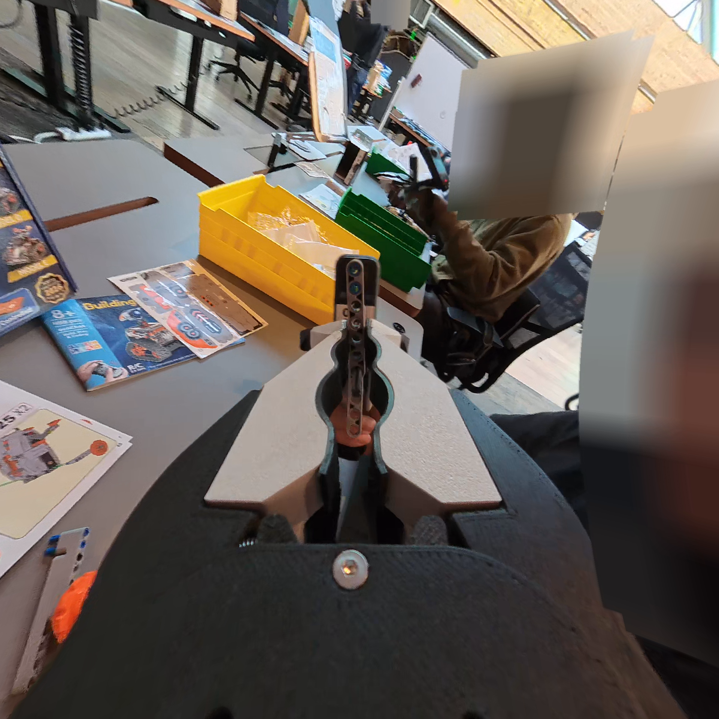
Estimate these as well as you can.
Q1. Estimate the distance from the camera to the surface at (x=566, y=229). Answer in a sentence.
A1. From the viewpoint of this photo, the surface at (x=566, y=229) is 975 mm away.

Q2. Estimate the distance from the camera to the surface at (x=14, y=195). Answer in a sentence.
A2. From the viewpoint of this photo, the surface at (x=14, y=195) is 267 mm away.

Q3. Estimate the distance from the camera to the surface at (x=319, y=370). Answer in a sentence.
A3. From the viewpoint of this photo, the surface at (x=319, y=370) is 105 mm away.

